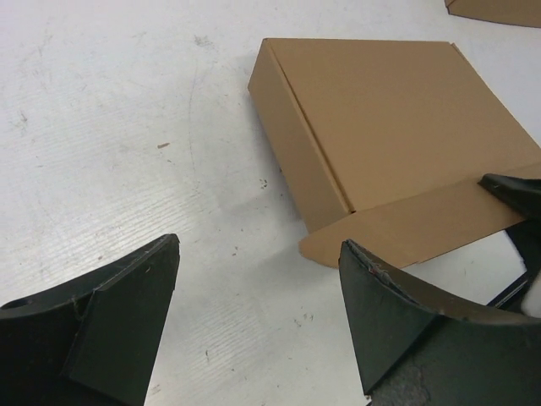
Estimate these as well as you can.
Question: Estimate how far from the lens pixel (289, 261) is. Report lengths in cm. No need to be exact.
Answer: 36 centimetres

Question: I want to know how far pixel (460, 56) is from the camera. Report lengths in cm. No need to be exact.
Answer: 39 centimetres

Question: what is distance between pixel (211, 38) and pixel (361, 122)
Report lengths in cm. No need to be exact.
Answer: 21 centimetres

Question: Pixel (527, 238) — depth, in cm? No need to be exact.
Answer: 23 centimetres

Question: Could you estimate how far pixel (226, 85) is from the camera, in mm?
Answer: 367 millimetres

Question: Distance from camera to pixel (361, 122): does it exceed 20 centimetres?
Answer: Yes

